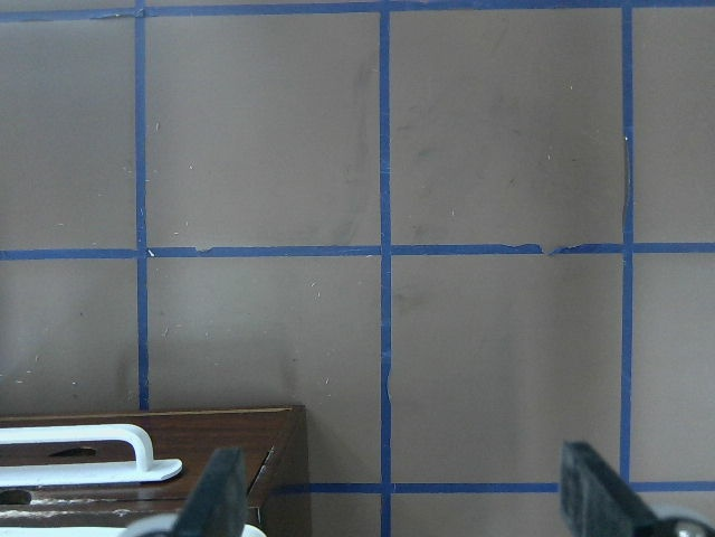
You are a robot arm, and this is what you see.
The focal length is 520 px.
What's the 3D distance pixel <32, 119> to pixel <570, 124>?
[1] 789 millimetres [2] 533 millimetres [3] 1168 millimetres [4] 360 millimetres
Answer: [2] 533 millimetres
I'd like the distance from the camera to pixel <570, 124>.
[1] 1054 millimetres [2] 117 millimetres [3] 243 millimetres [4] 506 millimetres
Answer: [4] 506 millimetres
Could you tell me how far apart pixel <437, 257> and pixel <326, 335> really are?
[1] 134 millimetres [2] 75 millimetres
Answer: [1] 134 millimetres
How far does pixel <437, 257> lie from the point of view of this shot?
[1] 234 millimetres [2] 513 millimetres [3] 107 millimetres
Answer: [2] 513 millimetres
Camera distance of pixel <603, 103>?
[1] 2041 millimetres [2] 1015 millimetres [3] 505 millimetres [4] 251 millimetres
Answer: [3] 505 millimetres
dist pixel <117, 297> to pixel <120, 477>?
[1] 376 millimetres [2] 111 millimetres [3] 204 millimetres
Answer: [3] 204 millimetres
What's the distance to pixel <326, 335> from the camera position?
[1] 518 millimetres [2] 282 millimetres
Answer: [1] 518 millimetres
